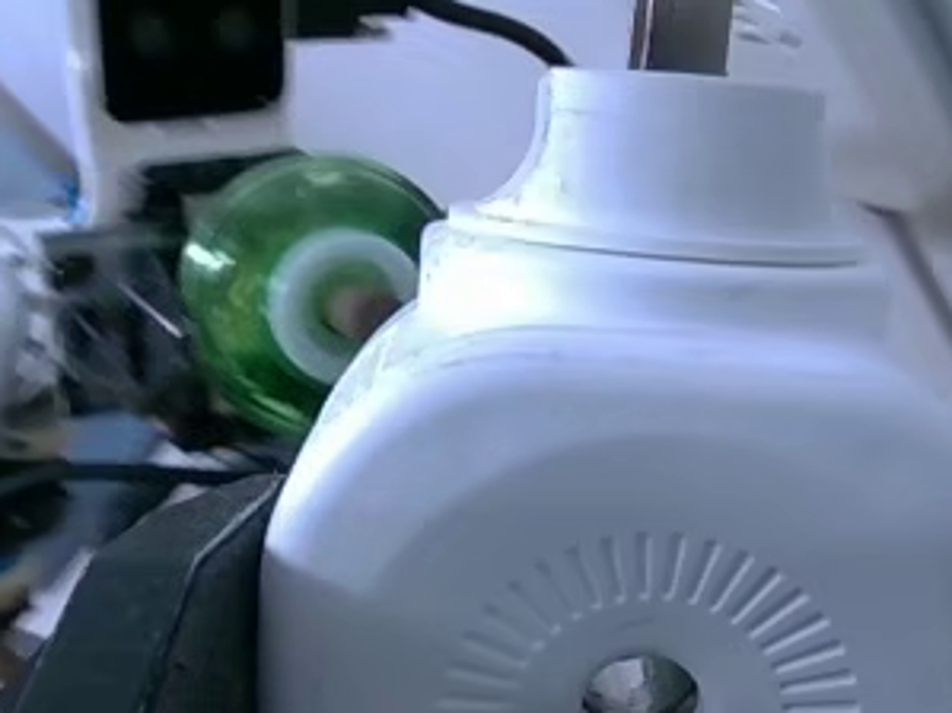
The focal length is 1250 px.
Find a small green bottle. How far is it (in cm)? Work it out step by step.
Pixel: (304, 256)
Edge pixels: (208, 377), (377, 166)
Span in the image = √((377 − 208)² + (377 − 166)²) = 270 px
Actual span ≈ 5.2 cm
Depth = focal length × actual span / span in the image = 1250 × 5.2 / 270 = 24.1 cm
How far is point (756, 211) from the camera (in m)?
0.089
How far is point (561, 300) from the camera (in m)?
0.088
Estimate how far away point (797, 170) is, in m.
0.090
